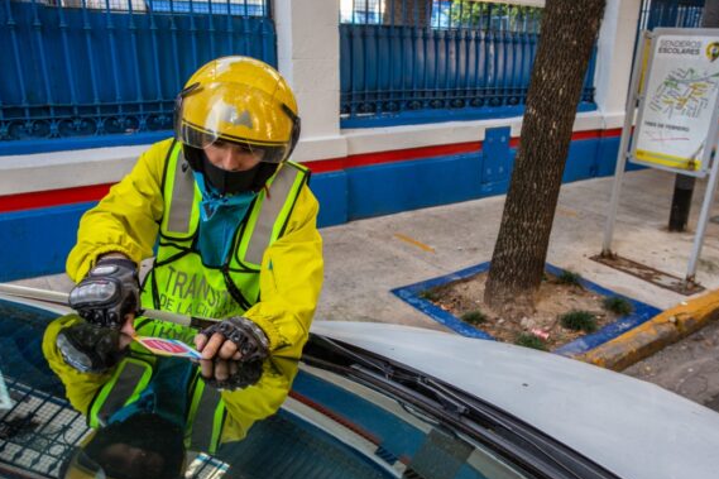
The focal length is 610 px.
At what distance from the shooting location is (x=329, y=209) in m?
6.03

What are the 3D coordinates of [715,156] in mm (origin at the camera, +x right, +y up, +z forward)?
(2813, 658, 4702)

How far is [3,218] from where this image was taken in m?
4.41

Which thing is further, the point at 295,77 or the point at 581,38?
the point at 295,77

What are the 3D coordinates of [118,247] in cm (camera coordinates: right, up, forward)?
(-75, -2, 196)

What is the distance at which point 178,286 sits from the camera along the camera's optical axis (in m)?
2.13

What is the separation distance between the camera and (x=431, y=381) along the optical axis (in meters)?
1.80

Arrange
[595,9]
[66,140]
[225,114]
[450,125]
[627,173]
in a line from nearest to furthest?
[225,114] → [595,9] → [66,140] → [450,125] → [627,173]

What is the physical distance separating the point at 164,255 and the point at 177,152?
0.36 m

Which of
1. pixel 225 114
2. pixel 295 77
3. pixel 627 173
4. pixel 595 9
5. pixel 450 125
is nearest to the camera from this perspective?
pixel 225 114

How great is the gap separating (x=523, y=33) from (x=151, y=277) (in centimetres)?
645

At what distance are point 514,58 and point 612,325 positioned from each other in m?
4.18

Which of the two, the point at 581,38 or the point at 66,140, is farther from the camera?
the point at 66,140

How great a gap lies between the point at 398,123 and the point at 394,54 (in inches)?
27.6

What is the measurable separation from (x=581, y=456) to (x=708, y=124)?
13.6ft

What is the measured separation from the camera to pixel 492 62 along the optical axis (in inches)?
282

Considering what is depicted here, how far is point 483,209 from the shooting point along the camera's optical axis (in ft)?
22.9

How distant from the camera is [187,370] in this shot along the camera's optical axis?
1.56 m

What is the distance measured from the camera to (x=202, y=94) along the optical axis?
6.15 ft

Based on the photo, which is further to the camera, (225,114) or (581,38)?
(581,38)

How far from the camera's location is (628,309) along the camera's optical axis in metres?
4.46

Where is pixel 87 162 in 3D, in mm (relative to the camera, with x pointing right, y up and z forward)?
(-2000, 570, 4637)

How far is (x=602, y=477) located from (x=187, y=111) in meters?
1.52
